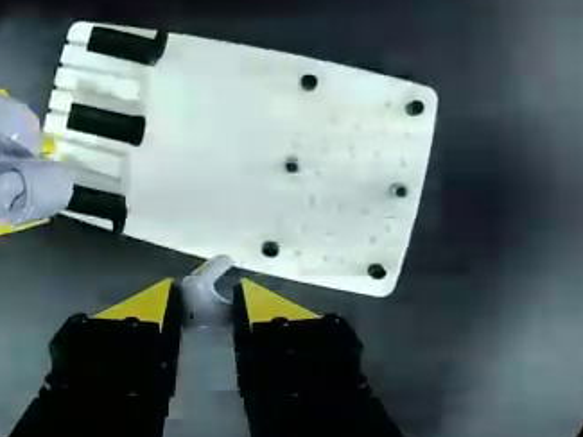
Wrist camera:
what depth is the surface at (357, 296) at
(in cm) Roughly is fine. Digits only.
29

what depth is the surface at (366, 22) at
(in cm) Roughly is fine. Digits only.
26

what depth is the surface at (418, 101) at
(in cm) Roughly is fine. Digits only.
26

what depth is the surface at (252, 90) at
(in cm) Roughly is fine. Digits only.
26

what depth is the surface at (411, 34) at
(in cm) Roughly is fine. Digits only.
26

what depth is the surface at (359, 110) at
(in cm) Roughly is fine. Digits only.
26

